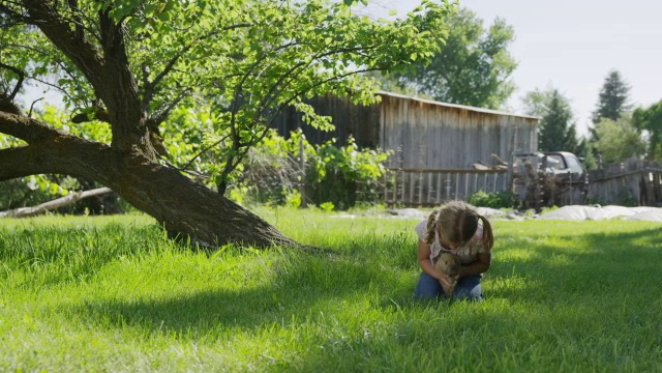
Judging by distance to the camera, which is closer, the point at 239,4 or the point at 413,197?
the point at 239,4

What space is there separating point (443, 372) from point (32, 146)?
563 centimetres

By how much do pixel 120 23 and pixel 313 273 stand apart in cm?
350

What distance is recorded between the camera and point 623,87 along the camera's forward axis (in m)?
77.4

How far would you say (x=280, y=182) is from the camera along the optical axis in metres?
19.4

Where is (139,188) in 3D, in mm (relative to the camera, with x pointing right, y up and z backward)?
(-1982, -16, -7059)

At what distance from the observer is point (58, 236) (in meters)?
7.38

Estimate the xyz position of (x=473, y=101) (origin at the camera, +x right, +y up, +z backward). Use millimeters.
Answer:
(12324, 7395, -59219)

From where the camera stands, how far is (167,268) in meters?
5.97

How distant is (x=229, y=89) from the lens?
8961mm

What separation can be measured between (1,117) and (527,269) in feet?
18.9

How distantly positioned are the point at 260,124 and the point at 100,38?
2.06 m

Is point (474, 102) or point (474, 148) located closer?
point (474, 148)

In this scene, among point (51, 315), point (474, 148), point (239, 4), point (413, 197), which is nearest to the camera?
point (51, 315)

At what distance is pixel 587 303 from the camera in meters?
5.27

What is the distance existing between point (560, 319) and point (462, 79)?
5673cm

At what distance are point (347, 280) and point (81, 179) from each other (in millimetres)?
11718

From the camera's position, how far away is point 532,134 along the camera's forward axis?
30875 millimetres

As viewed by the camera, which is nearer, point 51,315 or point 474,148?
point 51,315

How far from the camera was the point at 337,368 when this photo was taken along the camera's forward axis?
348 cm

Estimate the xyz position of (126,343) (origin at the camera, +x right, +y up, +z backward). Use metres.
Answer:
(-1.19, -0.91, -3.97)

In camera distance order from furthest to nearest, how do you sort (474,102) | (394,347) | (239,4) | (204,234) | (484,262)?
(474,102), (239,4), (204,234), (484,262), (394,347)
